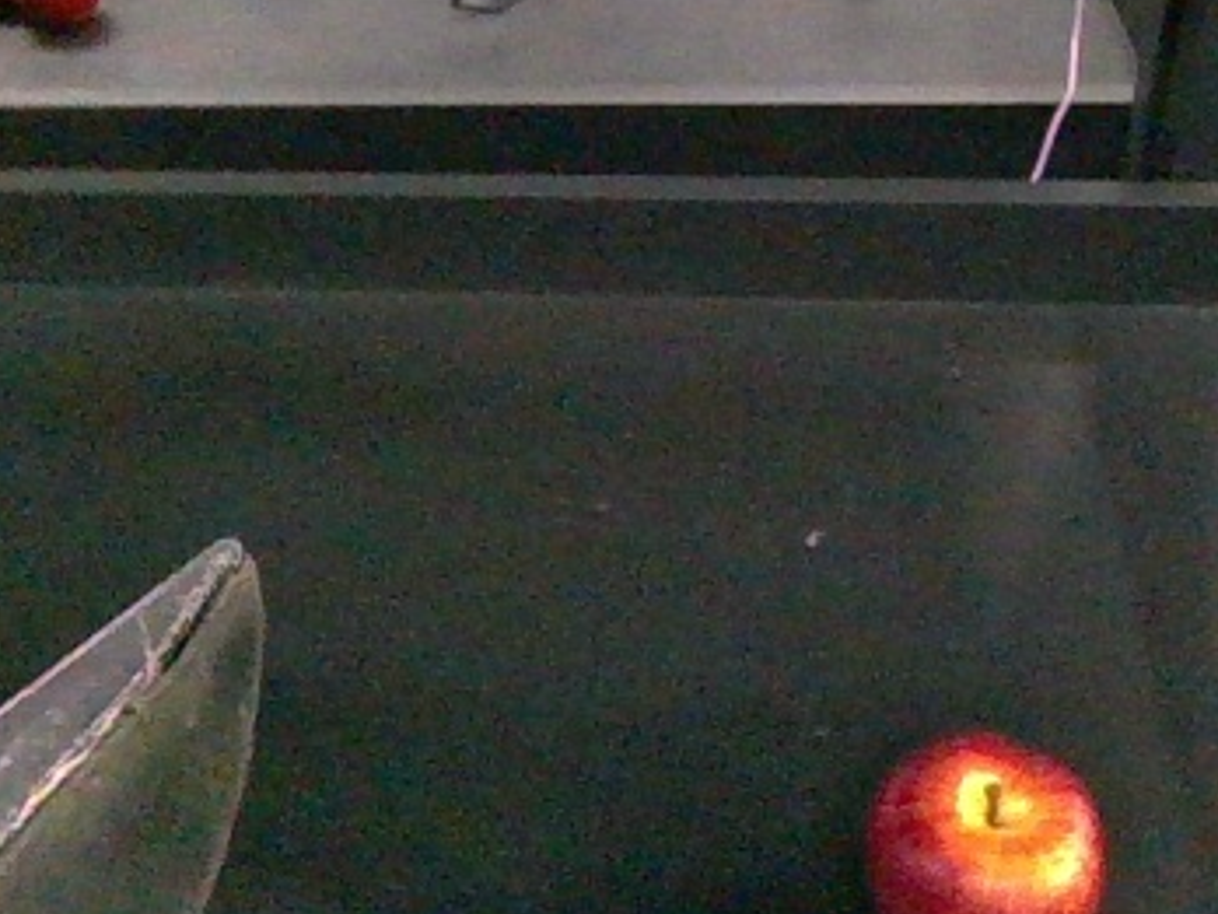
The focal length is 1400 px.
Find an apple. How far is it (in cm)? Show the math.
Location: (988, 856)
Opposite edges: (866, 861), (1104, 861)
Size in the image = 1104 - 866 = 238 px
Actual size ≈ 8.0 cm
Distance from the camera = focal length × actual size / size in the image = 1400 × 8.0 / 238 = 47.1 cm
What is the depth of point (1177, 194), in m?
0.802
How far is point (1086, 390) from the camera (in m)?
0.764
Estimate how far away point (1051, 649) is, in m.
0.610
